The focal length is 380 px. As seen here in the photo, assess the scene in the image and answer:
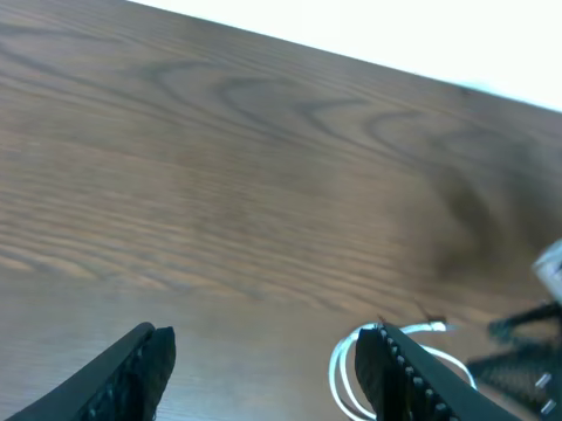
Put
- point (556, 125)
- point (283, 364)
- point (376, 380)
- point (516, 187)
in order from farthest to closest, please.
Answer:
1. point (556, 125)
2. point (516, 187)
3. point (283, 364)
4. point (376, 380)

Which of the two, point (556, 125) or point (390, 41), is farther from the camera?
point (556, 125)

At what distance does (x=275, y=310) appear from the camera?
1.398ft

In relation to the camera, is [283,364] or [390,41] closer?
[283,364]

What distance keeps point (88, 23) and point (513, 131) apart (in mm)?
615

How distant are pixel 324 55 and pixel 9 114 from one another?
1.315 ft

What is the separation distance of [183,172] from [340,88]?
0.247m

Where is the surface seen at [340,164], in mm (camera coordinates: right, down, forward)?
(76, -60, 496)

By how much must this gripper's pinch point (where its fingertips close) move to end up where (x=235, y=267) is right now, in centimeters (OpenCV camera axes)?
(-4.7, 3.0, 33.3)

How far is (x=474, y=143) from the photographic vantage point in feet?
1.840

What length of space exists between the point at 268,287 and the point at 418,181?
251mm

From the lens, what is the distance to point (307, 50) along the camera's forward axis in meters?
0.532

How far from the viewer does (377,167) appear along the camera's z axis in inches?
20.03

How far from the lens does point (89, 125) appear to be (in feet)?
1.409

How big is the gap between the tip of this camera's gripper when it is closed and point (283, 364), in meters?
0.345

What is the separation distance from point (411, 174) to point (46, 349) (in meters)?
0.472

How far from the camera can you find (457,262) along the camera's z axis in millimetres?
500

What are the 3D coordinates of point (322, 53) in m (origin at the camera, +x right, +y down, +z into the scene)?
(0.058, -0.222, 0.537)

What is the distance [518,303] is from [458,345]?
11.0 cm

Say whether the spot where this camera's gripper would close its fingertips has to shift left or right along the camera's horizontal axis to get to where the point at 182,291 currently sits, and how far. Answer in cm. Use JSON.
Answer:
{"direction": "left", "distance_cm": 10.3}

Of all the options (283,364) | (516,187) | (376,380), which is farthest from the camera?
(516,187)

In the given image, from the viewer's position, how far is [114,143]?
0.431 meters

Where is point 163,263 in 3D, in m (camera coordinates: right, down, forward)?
(-0.128, 0.058, 0.409)

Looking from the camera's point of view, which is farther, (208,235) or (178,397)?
(208,235)

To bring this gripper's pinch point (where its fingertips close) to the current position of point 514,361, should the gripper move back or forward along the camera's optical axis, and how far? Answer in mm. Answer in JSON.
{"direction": "forward", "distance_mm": 209}

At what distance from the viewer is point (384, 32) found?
49.8 centimetres

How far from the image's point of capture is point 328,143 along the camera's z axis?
500 millimetres
